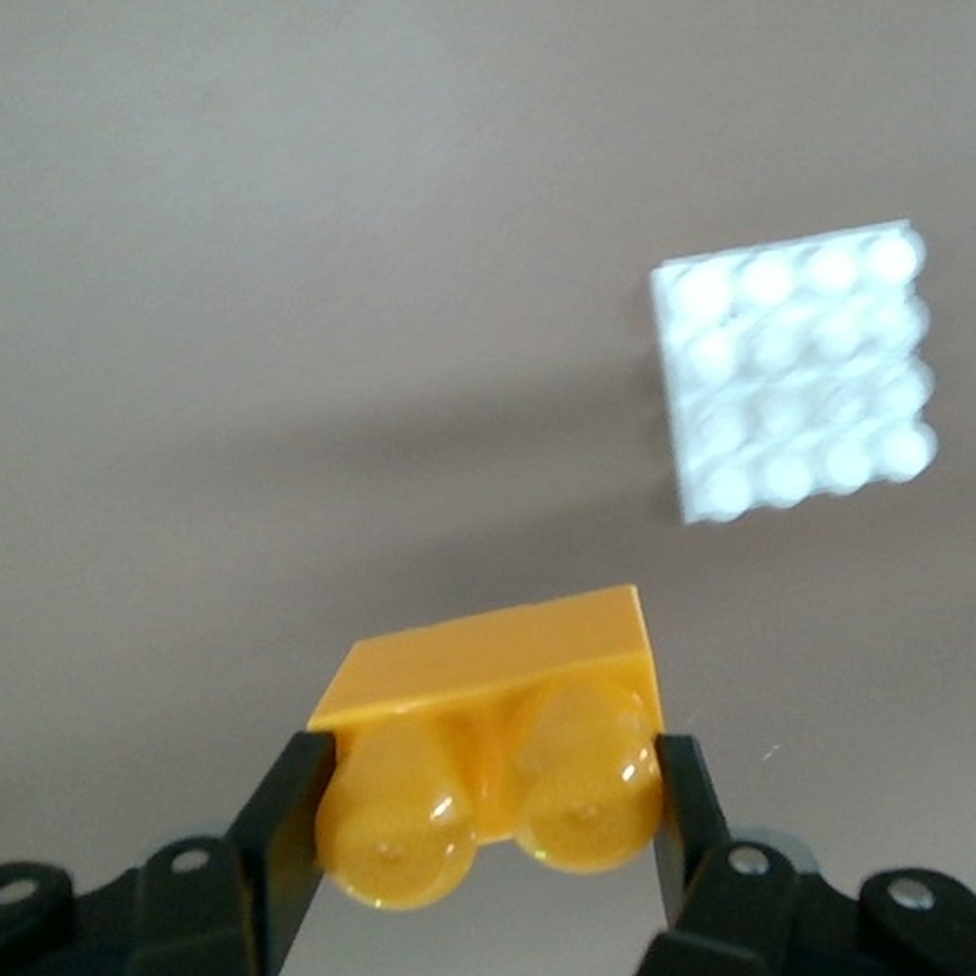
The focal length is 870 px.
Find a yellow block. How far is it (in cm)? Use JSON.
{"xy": [504, 724], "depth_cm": 14.7}
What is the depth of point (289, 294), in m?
0.386
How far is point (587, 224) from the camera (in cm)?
40.3
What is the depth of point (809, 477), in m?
0.420
